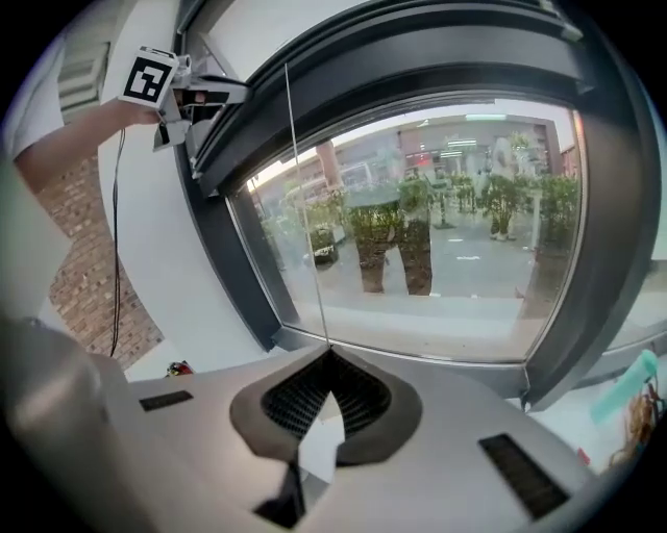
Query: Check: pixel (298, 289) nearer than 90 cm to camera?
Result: yep
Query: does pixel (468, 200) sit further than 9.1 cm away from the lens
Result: yep
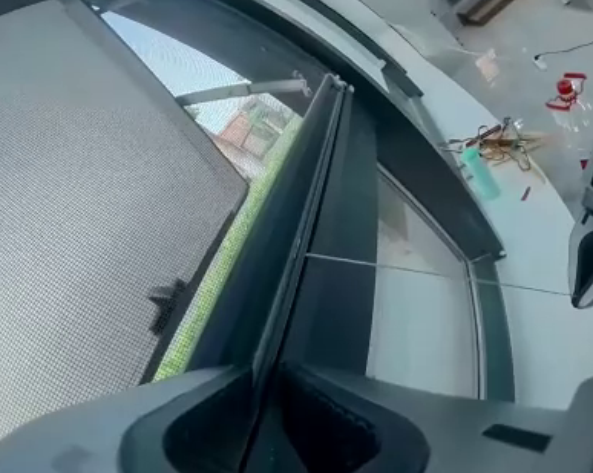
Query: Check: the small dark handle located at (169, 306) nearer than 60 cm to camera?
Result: yep
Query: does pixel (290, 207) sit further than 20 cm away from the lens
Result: nope
